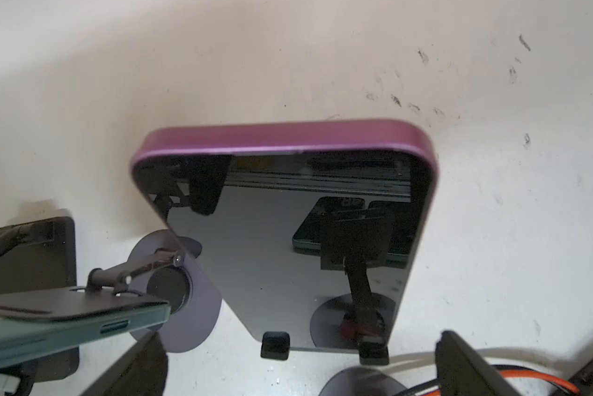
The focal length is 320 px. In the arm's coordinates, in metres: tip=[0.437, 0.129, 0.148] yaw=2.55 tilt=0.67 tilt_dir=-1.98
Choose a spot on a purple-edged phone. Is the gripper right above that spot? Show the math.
Purple-edged phone: at (306, 257)
Where the gripper would land: (310, 316)
Gap right in the picture ≈ 0.004 m
Gap up in the picture ≈ 0.024 m
Picture right, in the arm's axes = (cos(yaw), sin(yaw)) = (cos(2.55), sin(2.55)) = (-0.830, 0.558)
Picture up, in the arm's axes = (-sin(yaw), cos(yaw)) = (-0.558, -0.830)
Move = gap right * picture right + gap up * picture up = 0.004 * (-0.830, 0.558) + 0.024 * (-0.558, -0.830) = (-0.017, -0.018) m
Goal = tip + move = (0.437, 0.129) + (-0.017, -0.018) = (0.420, 0.111) m
Length of the move = sqrt((-0.017)^2 + (-0.018)^2) = 0.025 m
Lined up (within 0.02 m)? 0.025 >= 0.02, so no
